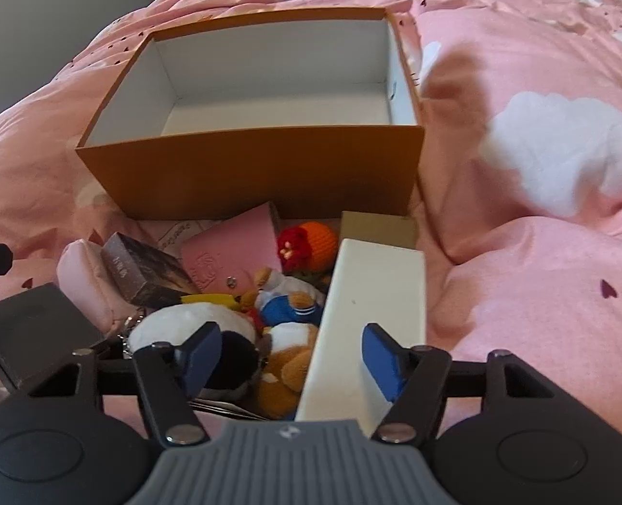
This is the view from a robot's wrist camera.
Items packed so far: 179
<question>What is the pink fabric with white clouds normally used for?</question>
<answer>Covering a bed</answer>
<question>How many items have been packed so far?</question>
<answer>So far, 179 items have been packed.</answer>
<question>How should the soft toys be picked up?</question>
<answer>Grip them gently around the body so the fabric and stitching aren't pulled.</answer>
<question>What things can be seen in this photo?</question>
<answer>There is an open box with a white inside, several smaller boxes, some soft toys and a pink patterned bed cover.</answer>
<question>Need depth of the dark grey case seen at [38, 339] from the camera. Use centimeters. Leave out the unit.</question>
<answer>17</answer>
